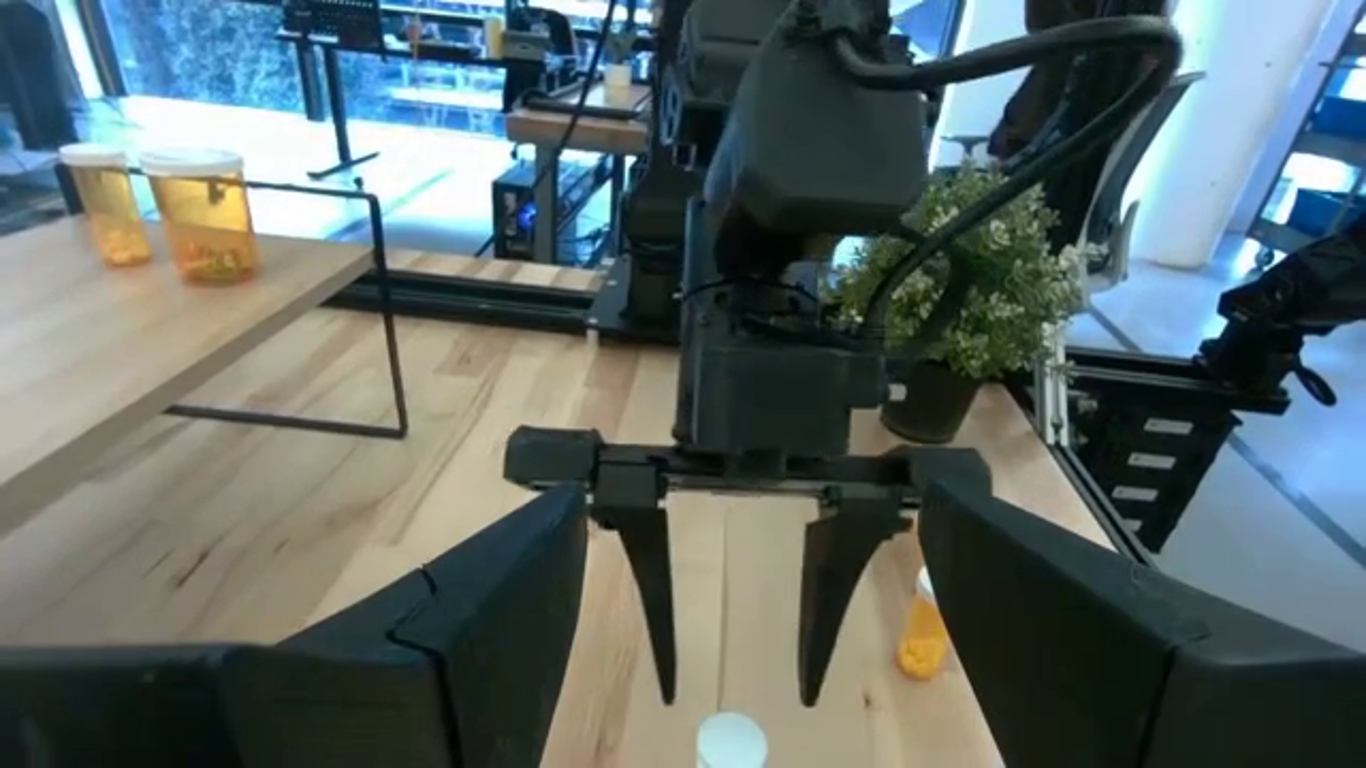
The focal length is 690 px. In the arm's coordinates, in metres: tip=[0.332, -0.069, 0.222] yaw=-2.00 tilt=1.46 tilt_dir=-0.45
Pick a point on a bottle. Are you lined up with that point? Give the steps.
Bottle: pixel (923, 649)
Spot straight below the gripper: below the image
Offset right in the image ≈ 0.140 m
Offset up in the image ≈ 0.176 m
Image right, in the arm's axes = (cos(yaw), sin(yaw)) = (cos(-2.00), sin(-2.00)) = (-0.416, -0.909)
Image up, in the arm's axes = (-sin(yaw), cos(yaw)) = (0.909, -0.416)
Move = offset right × image right + offset up × image up = 0.140 × (-0.416, -0.909) + 0.176 × (0.909, -0.416) = (0.102, -0.200) m
Goal = tip + move = (0.332, -0.069) + (0.102, -0.200) = (0.434, -0.269) m
Length of the move = √(0.102² + (-0.200)²) = 0.225 m
Lined up (within 0.02 m)? 0.225 ≥ 0.02, so no
